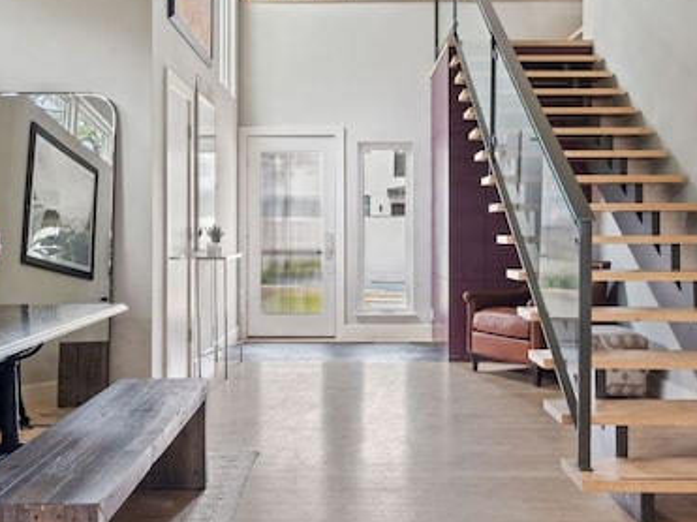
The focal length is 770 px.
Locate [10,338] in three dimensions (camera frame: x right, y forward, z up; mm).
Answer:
(-1127, 2575, -258)

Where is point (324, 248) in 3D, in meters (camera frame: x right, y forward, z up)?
(-0.26, 8.23, 0.13)

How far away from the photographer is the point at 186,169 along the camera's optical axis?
18.3 feet

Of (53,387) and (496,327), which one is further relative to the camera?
(496,327)

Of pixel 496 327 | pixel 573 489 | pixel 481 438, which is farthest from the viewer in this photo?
pixel 496 327

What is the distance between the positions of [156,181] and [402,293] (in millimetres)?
3997

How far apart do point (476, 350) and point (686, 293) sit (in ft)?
6.88

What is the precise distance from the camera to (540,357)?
3.54 meters

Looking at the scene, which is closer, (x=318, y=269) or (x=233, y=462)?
(x=233, y=462)

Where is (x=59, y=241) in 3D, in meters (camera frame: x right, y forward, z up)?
(-1.72, 4.57, 0.12)

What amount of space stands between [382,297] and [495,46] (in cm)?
399

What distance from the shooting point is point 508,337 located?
5871 mm

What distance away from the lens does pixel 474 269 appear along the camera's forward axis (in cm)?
659

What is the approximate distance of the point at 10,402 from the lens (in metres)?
3.45

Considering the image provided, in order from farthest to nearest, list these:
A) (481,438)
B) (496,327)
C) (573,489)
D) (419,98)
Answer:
1. (419,98)
2. (496,327)
3. (481,438)
4. (573,489)

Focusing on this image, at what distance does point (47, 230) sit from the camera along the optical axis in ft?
15.0

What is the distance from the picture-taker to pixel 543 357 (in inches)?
138

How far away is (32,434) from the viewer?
14.0 ft

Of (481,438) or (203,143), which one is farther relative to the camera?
(203,143)

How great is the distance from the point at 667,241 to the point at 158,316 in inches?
117

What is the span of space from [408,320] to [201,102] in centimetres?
333

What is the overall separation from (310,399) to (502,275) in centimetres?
227

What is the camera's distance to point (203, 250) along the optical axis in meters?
6.11
